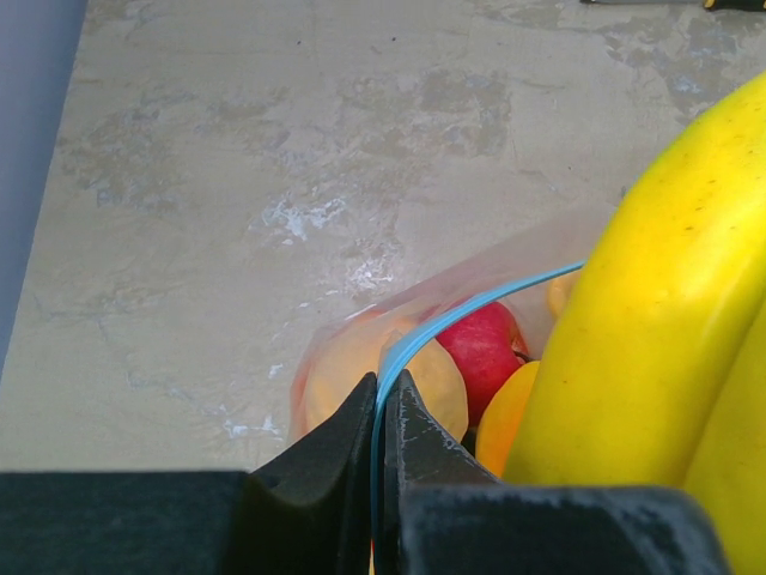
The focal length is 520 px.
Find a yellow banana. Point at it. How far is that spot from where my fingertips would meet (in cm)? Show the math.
Where the fingertips would meet: at (388, 376), depth ≈ 14.8 cm
Yellow banana: at (719, 204), depth ≈ 8.2 cm
Ahead = object depth - fingertip depth = 8.2 - 14.8 = -6.6 cm
Right of the fingertips ≈ 5.7 cm
Down from the fingertips ≈ -3.8 cm
Distance = √(ahead² + right² + down²) = √((-6.6)² + 5.7² + (-3.8)²) = 9.5 cm
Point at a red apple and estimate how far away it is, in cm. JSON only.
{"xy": [484, 340], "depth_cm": 27.1}
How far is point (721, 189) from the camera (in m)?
0.083
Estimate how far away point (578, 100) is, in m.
0.409
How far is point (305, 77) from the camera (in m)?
0.440
